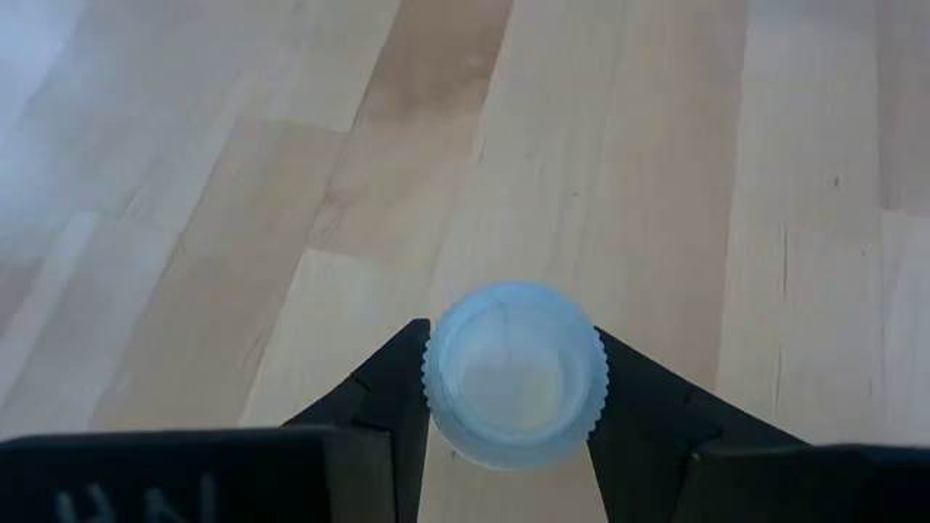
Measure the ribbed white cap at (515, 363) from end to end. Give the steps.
True size: about 3.1 cm
Edges: (515, 282), (515, 467)
Size in pixels = 467 - 282 = 185 px
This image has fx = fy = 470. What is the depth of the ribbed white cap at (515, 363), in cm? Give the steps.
Depth = focal length * true size / size in pixels = 470 * 3.1 / 185 = 7.9 cm
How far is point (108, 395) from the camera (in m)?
0.154
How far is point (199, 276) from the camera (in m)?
0.166
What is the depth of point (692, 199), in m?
0.162
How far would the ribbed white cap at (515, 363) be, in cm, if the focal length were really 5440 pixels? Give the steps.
Depth = focal length * true size / size in pixels = 5440 * 3.1 / 185 = 91.2 cm
